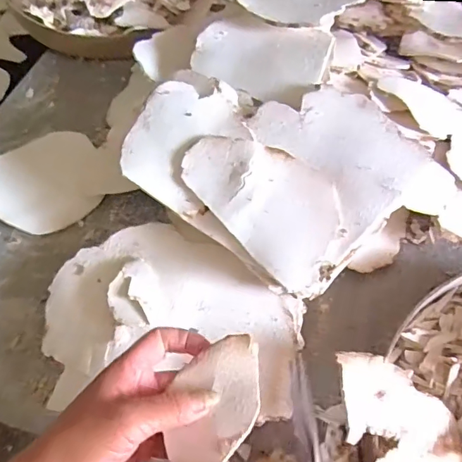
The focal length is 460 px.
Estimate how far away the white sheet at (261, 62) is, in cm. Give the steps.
Opposite edges: (193, 51), (325, 69)
Real span: about 14.1 cm
Span in pixels = sqrt((325 - 193)^2 + (69 - 51)^2) = 133 px
Distance from the camera = focal length * real span / span in pixels = 460 * 14.1 / 133 = 48.8 cm
